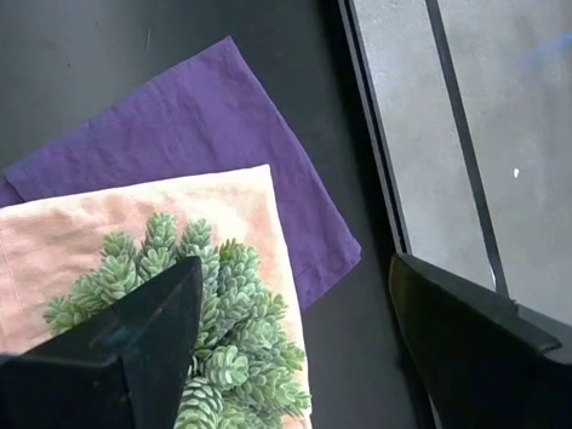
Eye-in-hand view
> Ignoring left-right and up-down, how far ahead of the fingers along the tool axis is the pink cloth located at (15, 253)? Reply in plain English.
Something like 14.1cm.
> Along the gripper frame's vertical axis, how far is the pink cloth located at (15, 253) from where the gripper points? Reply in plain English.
Move the gripper 6.4cm down.
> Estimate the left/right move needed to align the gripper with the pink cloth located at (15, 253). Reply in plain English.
Maybe 17.2cm left.
